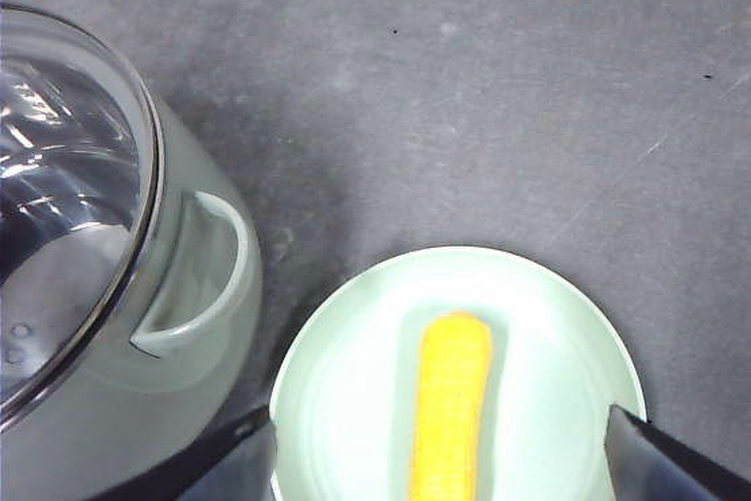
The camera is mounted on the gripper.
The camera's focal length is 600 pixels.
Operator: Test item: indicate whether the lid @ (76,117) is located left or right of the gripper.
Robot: Pretty sure it's left.
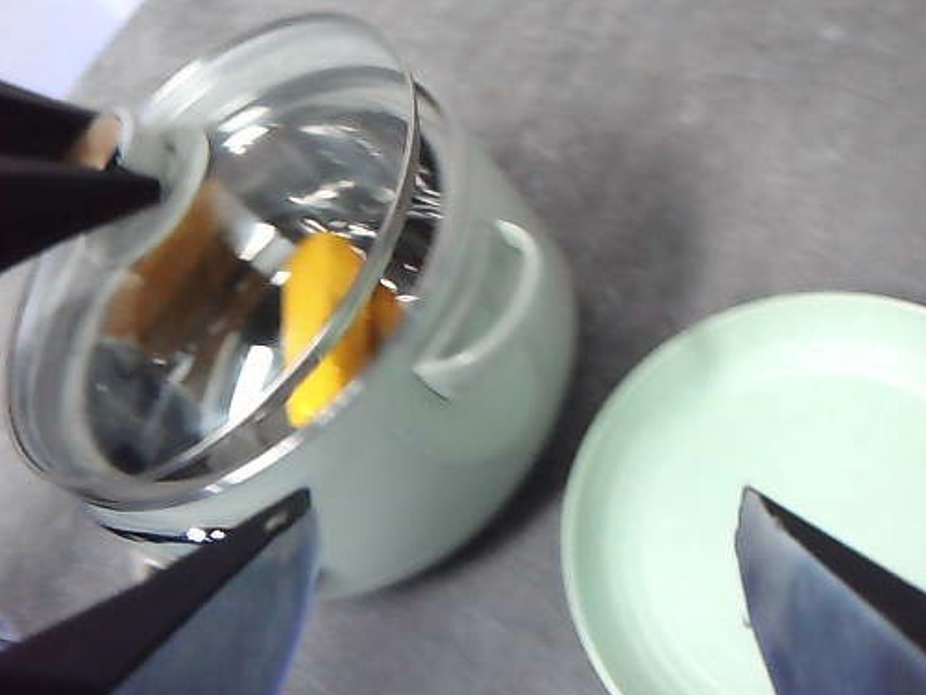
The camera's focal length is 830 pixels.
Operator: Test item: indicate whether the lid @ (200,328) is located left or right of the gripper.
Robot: Pretty sure it's left.
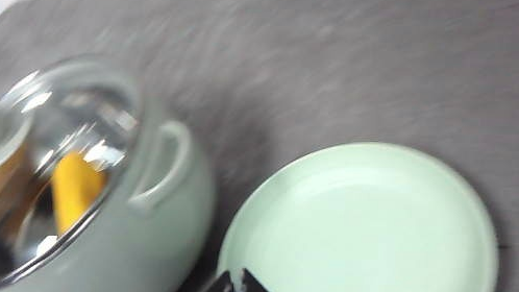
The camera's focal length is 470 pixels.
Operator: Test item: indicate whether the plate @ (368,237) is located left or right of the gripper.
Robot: Pretty sure it's right.
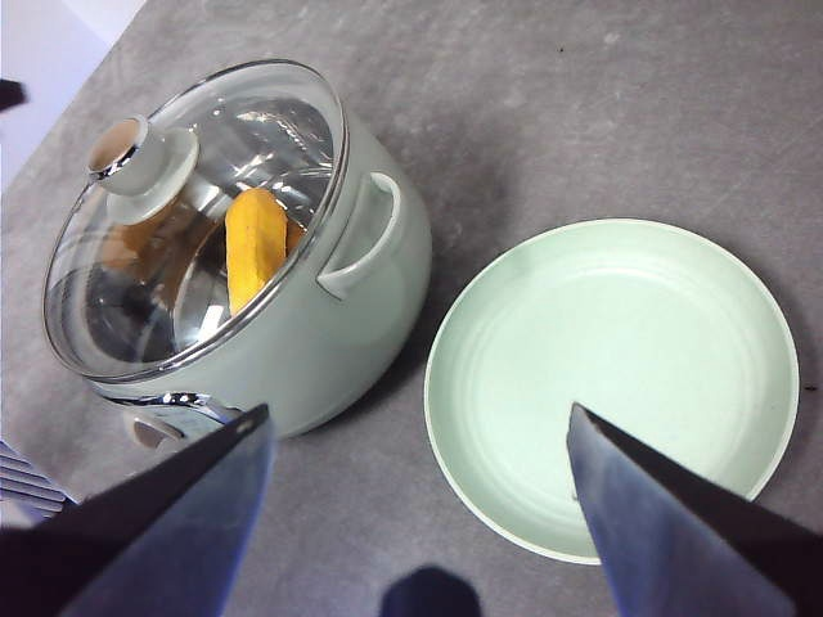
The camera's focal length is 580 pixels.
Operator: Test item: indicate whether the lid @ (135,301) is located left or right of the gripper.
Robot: Pretty sure it's left.
